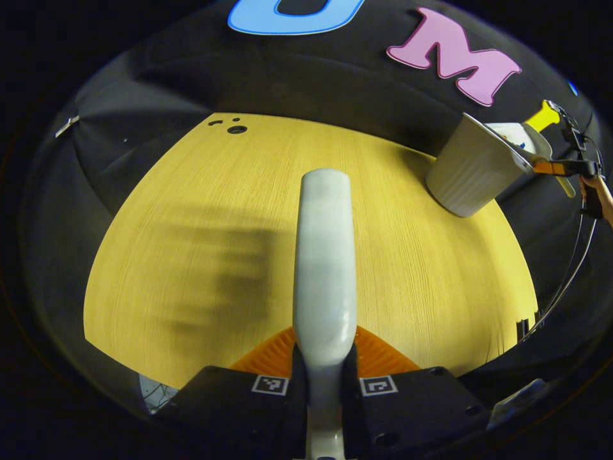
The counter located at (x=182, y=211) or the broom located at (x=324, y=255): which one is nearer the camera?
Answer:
broom
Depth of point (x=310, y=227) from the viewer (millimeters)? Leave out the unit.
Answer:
125
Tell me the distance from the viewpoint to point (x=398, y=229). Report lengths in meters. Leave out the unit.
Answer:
0.350
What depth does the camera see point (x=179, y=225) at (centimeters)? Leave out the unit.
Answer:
27.7
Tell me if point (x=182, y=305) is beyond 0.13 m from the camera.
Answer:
Yep
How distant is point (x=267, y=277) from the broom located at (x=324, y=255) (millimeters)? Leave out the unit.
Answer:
167
